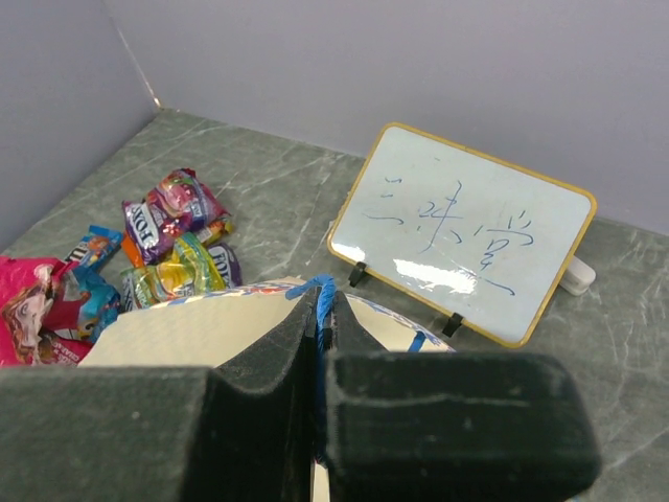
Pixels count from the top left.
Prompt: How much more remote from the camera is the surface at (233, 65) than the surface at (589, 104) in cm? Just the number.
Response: 22.1

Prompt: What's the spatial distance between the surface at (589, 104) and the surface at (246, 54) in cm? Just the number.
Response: 54.0

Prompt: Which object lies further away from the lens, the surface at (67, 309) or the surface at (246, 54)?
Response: surface at (246, 54)

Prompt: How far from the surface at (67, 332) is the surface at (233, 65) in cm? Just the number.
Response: 52.0

